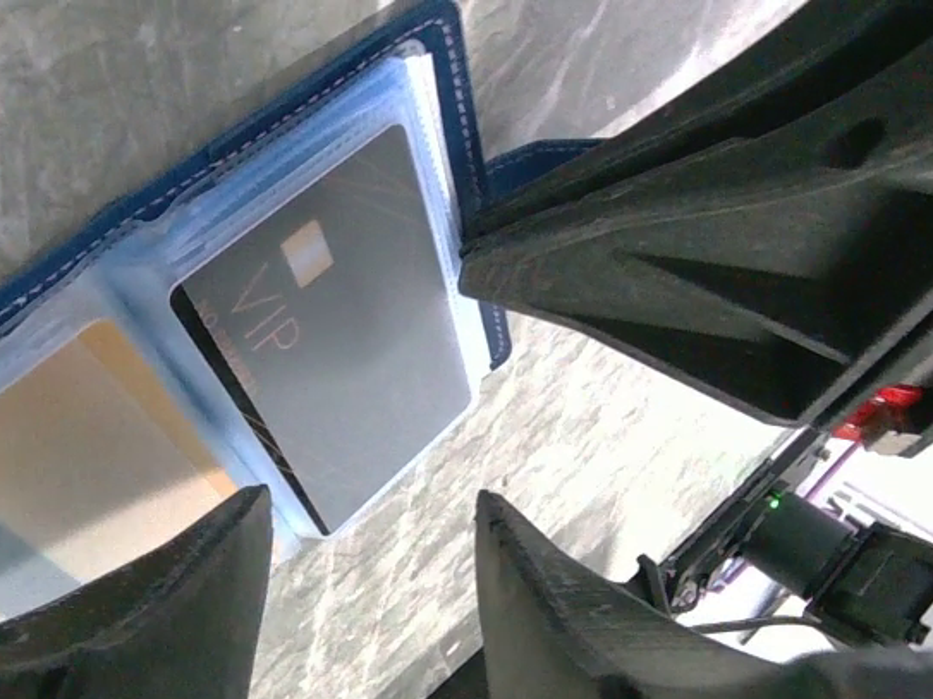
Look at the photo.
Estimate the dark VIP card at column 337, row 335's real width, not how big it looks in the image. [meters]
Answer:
Around 0.053 meters, I'd say.
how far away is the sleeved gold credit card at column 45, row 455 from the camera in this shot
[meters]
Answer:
0.124 meters or so.
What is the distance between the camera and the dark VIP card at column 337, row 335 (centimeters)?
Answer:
15.5 centimeters, roughly.
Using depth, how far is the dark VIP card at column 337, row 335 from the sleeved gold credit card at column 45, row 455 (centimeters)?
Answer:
That's roughly 6.0 centimeters.
